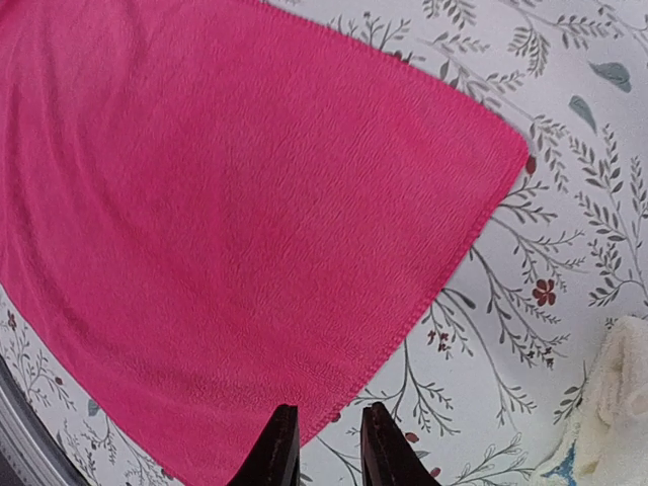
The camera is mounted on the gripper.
Input: Which side edge of the frame is the cloth at [599, 424] closest to: left or right?
Output: Right.
Input: A person stands in front of the camera, facing it. Which of their hands, left or right, is farther from the cloth at [599, 424]?
Output: Right.
